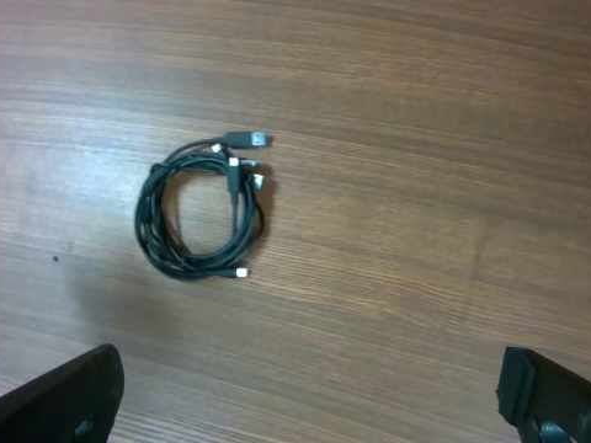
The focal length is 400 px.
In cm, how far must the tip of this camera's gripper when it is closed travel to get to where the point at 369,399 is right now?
26.8

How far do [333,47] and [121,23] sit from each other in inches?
9.23

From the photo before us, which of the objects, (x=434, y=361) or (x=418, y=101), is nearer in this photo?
(x=434, y=361)

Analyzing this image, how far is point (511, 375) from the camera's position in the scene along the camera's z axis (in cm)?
9.1

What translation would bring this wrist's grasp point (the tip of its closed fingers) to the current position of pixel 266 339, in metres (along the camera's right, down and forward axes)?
(-0.030, 0.069, 0.259)

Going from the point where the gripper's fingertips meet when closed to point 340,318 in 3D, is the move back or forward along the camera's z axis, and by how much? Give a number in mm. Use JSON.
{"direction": "forward", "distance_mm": 251}

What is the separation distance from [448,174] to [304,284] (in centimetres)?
16.3

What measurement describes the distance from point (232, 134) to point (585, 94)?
1.072 ft

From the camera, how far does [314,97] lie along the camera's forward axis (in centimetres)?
38.7

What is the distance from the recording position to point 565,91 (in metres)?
0.347

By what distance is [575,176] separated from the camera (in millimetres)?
333

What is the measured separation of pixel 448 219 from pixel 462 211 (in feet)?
0.047

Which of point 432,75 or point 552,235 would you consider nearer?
point 552,235

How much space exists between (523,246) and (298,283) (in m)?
0.197

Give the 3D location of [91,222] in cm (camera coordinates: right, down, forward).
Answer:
(-20.0, 0.1, 40.3)

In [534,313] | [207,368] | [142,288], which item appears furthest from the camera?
[142,288]

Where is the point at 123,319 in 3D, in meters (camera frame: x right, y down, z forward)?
(-0.159, 0.091, 0.380)

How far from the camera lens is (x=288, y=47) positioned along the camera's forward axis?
0.401 meters

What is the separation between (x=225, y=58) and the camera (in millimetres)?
411

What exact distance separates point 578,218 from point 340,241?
205 millimetres

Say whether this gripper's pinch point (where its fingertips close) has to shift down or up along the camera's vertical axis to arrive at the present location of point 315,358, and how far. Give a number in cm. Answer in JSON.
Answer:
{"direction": "down", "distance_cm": 8.4}

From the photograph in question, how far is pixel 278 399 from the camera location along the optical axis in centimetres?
34.3

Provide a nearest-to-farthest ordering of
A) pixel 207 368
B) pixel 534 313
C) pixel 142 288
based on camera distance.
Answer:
pixel 534 313 < pixel 207 368 < pixel 142 288

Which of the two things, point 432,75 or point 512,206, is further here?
point 432,75

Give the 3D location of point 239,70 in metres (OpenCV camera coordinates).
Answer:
(-0.056, -0.152, 0.406)

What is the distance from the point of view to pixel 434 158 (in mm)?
357

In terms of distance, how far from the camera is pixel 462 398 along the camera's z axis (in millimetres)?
318
